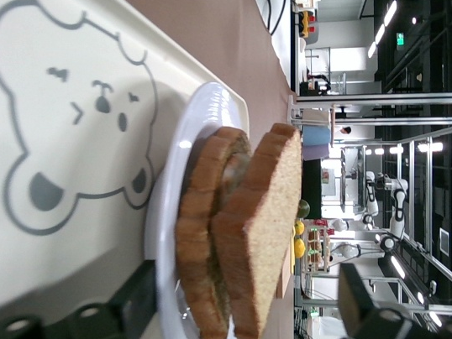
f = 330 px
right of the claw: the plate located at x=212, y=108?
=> nope
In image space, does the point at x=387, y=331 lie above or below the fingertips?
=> below
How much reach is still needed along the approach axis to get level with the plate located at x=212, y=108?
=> 8.0 cm
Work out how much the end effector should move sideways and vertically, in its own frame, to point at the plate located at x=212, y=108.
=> 3.2 cm to the left and 9.2 cm up
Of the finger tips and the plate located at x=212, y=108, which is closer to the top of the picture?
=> the plate located at x=212, y=108
